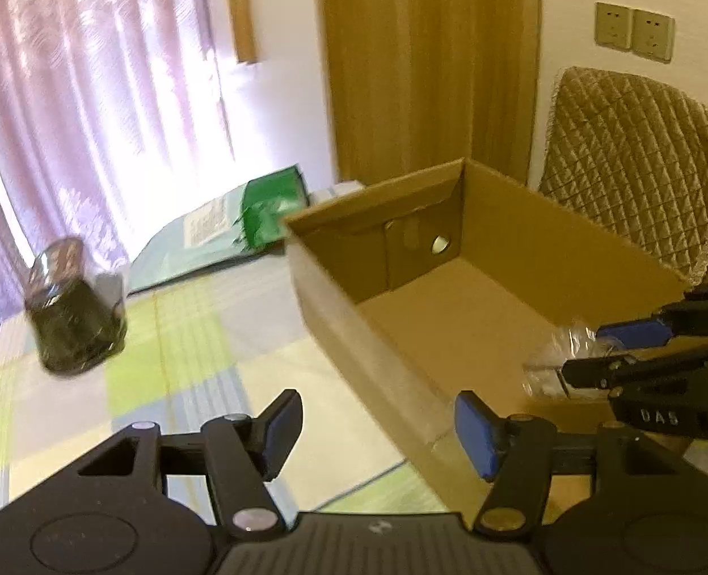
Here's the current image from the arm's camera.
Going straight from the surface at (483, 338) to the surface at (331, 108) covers 0.422 m.
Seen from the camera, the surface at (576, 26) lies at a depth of 0.633 m.
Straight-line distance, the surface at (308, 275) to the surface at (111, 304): 0.283 m.
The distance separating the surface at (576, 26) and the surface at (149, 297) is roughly 0.882 m.
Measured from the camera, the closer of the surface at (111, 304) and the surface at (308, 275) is the surface at (308, 275).
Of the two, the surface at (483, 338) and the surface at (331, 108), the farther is the surface at (331, 108).
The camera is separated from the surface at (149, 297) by 0.497 m.
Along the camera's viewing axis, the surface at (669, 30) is 0.468 m out.
